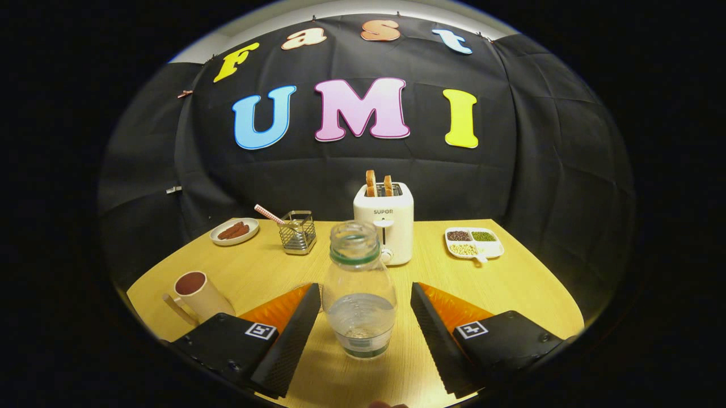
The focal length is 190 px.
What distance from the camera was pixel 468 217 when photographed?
70.9 centimetres

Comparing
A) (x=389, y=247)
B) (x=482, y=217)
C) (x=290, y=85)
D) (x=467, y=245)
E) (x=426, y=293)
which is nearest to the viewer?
(x=426, y=293)

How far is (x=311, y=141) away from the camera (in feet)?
2.03

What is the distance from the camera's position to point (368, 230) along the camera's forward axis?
113 mm

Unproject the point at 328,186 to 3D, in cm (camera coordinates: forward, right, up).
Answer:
(67.3, -14.4, 10.6)

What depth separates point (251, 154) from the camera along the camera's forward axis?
0.64 metres

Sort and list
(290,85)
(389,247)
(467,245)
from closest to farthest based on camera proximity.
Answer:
(389,247) < (467,245) < (290,85)

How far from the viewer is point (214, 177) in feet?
2.27

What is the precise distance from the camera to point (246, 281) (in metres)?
0.31

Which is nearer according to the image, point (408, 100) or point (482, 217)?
point (408, 100)

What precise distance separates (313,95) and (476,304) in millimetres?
862

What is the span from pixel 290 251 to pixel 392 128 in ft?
1.84

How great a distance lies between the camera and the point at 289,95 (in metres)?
0.56

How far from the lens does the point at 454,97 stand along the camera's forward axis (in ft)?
1.83

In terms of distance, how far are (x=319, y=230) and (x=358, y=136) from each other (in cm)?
39.5

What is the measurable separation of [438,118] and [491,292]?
0.67 metres

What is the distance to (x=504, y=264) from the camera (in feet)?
1.07

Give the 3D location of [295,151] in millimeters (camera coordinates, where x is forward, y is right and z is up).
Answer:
(631, -271, 263)

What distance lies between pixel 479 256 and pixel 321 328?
14.21 inches

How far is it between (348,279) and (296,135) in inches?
26.64

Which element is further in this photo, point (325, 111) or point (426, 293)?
point (325, 111)

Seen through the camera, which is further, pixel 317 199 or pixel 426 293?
pixel 317 199

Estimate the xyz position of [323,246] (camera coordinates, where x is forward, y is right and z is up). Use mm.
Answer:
(472, -116, -104)
